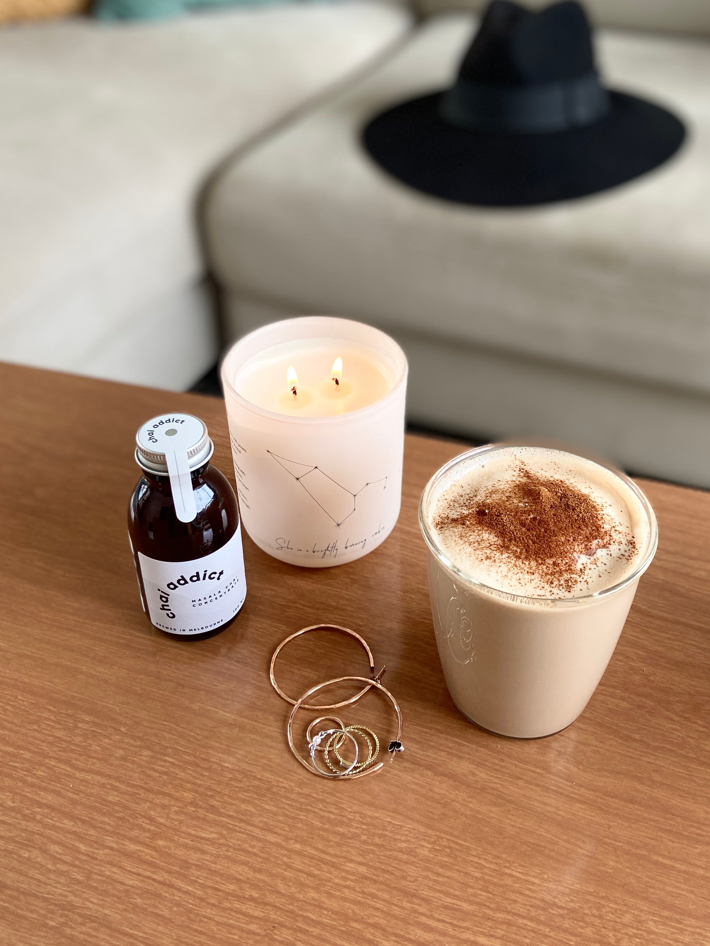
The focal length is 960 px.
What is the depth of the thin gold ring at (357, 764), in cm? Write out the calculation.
Opposite edges: (323, 749), (379, 748)
Actual size ≈ 2.8 cm
Size in the image = √((379 - 323)² + (749 - 748)²) = 56 px
Depth = focal length × actual size / size in the image = 960 × 2.8 / 56 = 48.0 cm
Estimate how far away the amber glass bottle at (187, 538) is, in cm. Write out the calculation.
Opposite edges: (169, 413), (195, 637)
Actual size ≈ 11.4 cm
Size in the image = √((195 - 169)² + (637 - 413)²) = 226 px
Depth = focal length × actual size / size in the image = 960 × 11.4 / 226 = 48.4 cm
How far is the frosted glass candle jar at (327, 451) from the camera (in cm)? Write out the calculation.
Opposite edges: (316, 317), (316, 567)
Actual size ≈ 14.4 cm
Size in the image = 567 - 317 = 250 px
Depth = focal length × actual size / size in the image = 960 × 14.4 / 250 = 55.3 cm
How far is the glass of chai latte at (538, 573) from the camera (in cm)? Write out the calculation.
Opposite edges: (531, 446), (531, 738)
Actual size ≈ 13.8 cm
Size in the image = 738 - 446 = 292 px
Depth = focal length × actual size / size in the image = 960 × 13.8 / 292 = 45.4 cm
